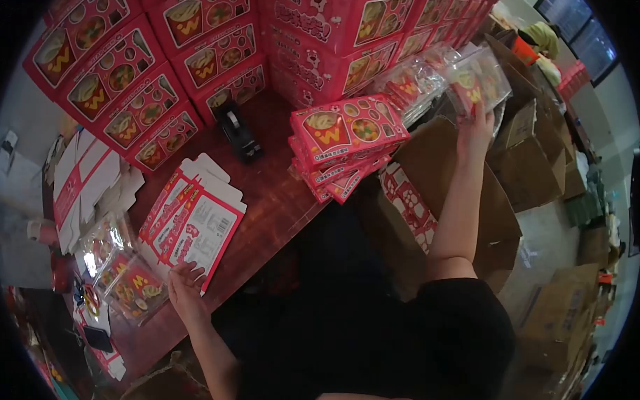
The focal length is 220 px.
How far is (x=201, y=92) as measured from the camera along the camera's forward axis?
1.283ft

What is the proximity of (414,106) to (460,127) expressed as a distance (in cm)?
14.3

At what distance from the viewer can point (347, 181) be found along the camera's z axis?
44.1cm

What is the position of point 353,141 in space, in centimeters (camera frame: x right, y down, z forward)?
(5.9, -10.4, 37.3)

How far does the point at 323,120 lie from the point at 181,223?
0.390 m

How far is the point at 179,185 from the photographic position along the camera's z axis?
445mm

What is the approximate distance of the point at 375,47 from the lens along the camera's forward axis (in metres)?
0.317

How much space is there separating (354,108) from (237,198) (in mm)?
320

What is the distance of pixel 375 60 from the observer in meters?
0.369

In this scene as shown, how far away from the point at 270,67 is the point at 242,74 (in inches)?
3.19

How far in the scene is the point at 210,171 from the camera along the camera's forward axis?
0.470m

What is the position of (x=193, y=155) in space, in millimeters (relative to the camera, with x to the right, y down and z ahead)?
(-332, -116, 489)

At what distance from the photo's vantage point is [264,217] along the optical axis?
457 mm

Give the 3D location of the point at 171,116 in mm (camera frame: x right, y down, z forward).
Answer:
(-338, -188, 376)

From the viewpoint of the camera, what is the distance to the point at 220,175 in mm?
471

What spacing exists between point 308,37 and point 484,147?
1.207 feet

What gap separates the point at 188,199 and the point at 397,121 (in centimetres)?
49.3

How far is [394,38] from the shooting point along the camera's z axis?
1.099 feet
